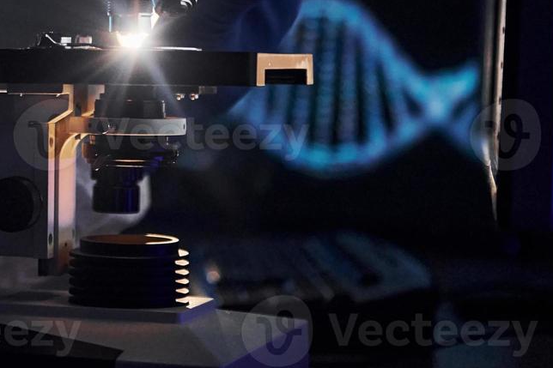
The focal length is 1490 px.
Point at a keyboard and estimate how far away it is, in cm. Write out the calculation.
Location: (315, 276)
Edges: (191, 263), (434, 291)
Size in the image = sqrt((434 - 191)**2 + (291 - 263)**2) = 245 px
Actual size ~ 14.9 cm
Depth = focal length * actual size / size in the image = 1490 * 14.9 / 245 = 90.6 cm
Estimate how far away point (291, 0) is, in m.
0.98
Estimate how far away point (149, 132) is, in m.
0.64
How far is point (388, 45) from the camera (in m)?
0.98
